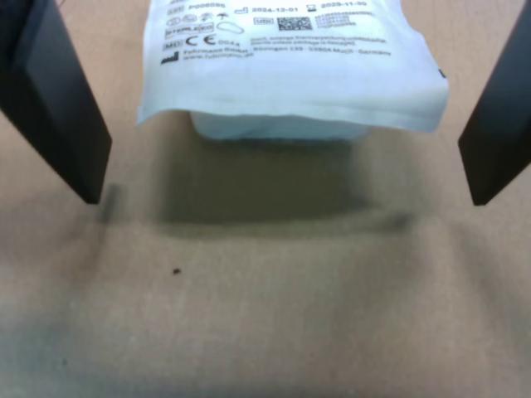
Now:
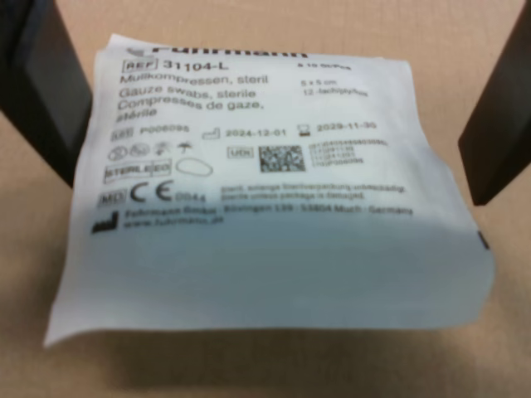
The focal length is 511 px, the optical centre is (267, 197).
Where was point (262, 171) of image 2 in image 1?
[280, 30]
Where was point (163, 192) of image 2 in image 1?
[209, 40]
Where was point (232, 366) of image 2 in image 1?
[258, 183]
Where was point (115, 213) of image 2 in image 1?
[176, 52]
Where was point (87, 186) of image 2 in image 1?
[153, 41]
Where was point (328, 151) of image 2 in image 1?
[329, 19]
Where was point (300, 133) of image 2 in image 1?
[308, 10]
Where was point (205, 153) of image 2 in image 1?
[238, 20]
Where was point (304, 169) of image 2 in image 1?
[311, 29]
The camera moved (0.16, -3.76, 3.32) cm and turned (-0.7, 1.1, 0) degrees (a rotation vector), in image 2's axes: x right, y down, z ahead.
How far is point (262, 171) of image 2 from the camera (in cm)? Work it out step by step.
Match in image 1: (280, 30)
Lens distortion: small
With the camera's turn undone = (280, 30) rotated by (0.7, -1.1, 0) degrees = (270, 23)
Parallax in y = 23 - 171 = -148 px
Pixels from centre = 23 - 197 = -174 px
Depth = (focal length * move down - pixels from centre * move ahead) / parallax = (511 * (-3.76) - (-174) * 3.32) / (-148) = (-1921.36 - (-577.68)) / (-148) = -1343.68 / (-148) = 9.1 cm
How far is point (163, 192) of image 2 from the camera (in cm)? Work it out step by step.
Match in image 1: (209, 40)
Lens distortion: small
With the camera's turn undone = (209, 40) rotated by (0.7, -1.1, 0) degrees = (199, 33)
Parallax in y = 33 - 192 = -159 px
Pixels from centre = 33 - 197 = -164 px
Depth = (focal length * move down - pixels from centre * move ahead) / parallax = (511 * (-3.76) - (-164) * 3.32) / (-159) = (-1921.36 - (-544.48)) / (-159) = -1376.88 / (-159) = 8.7 cm
